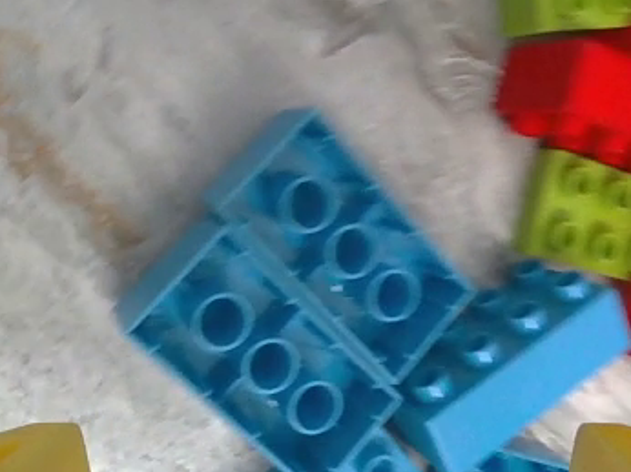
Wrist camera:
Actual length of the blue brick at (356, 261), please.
Best guess, 7 centimetres.
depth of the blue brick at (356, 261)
Around 17 centimetres.
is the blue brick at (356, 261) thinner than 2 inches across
yes
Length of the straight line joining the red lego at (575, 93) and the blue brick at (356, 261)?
My estimate is 7 centimetres.
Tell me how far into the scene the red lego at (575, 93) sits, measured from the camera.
The camera is 18 centimetres from the red lego at (575, 93).
